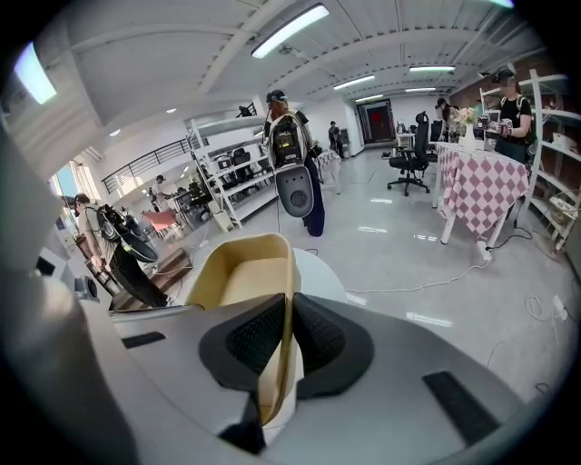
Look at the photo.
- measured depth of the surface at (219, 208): 2397 mm
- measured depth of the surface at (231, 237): 2187 mm
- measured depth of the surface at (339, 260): 1147 mm
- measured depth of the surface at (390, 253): 997 mm
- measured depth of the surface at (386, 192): 1861 mm
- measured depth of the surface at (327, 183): 3064 mm
